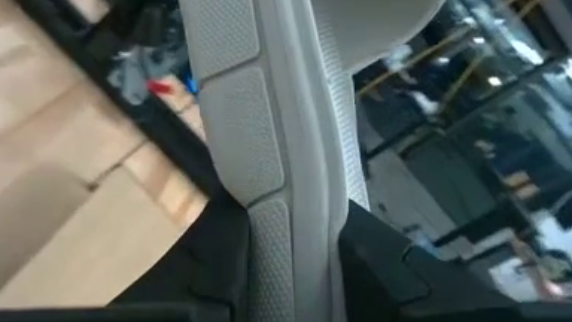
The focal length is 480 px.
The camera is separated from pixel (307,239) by 0.09 m.
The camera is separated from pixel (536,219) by 4.01 m.
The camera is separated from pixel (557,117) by 4.49 m.
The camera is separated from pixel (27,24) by 0.54 m.
